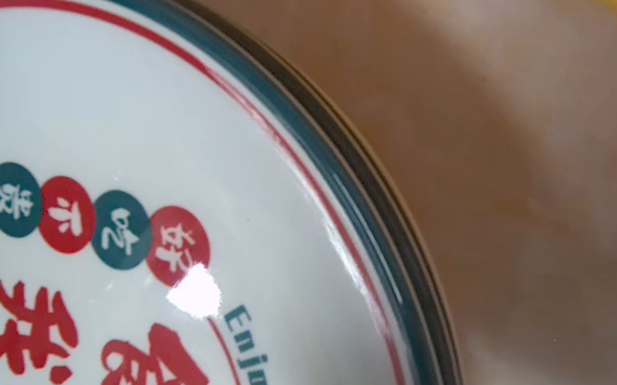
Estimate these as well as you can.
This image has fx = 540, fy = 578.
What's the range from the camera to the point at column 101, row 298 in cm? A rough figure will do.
14 cm
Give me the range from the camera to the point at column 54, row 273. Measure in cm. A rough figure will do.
14 cm
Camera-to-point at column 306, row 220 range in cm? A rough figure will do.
11 cm
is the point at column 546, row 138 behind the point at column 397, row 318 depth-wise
yes
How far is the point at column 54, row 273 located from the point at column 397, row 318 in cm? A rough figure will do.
9 cm
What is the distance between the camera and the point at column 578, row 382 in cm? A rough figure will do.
12 cm
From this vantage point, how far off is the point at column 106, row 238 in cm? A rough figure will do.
13 cm
